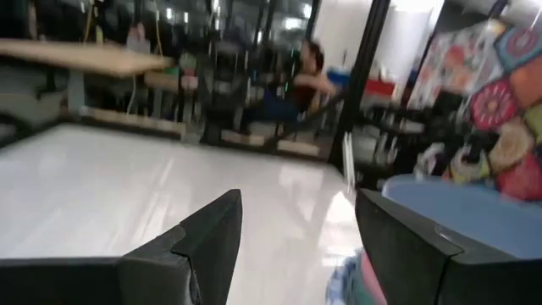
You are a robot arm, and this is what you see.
Tell me the distance between the camera and the blue bowl @ (473, 211). In meters, please. Leave out the unit. Answer: 0.279
What is the depth value of the point at (523, 86) in meters? Leave out the unit. Answer: 1.722
what depth is the point at (66, 135) at
In meters, please. Leave out the unit. Answer: 0.636
From this vantage point, how far off is the point at (135, 60) in meters? Leave out the unit. Answer: 2.537
Can you measure the point at (491, 57) to the blue bowl @ (473, 211) in meters? Leave out the unit. Answer: 2.398
